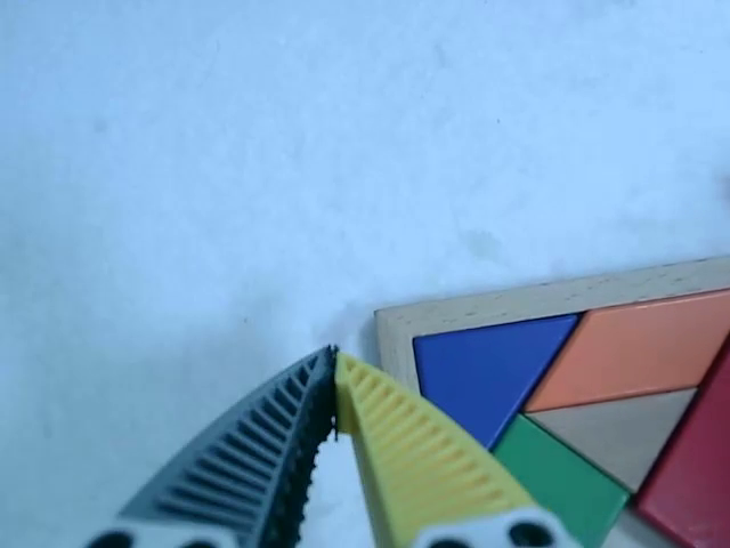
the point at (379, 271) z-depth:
0.162 m
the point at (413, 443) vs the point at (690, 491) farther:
The point at (690, 491)
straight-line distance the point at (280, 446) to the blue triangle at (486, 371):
0.071 m
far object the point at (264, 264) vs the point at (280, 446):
The point at (264, 264)
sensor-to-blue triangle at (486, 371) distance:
0.144 m
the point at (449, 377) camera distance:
0.144 m
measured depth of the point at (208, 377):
0.155 m
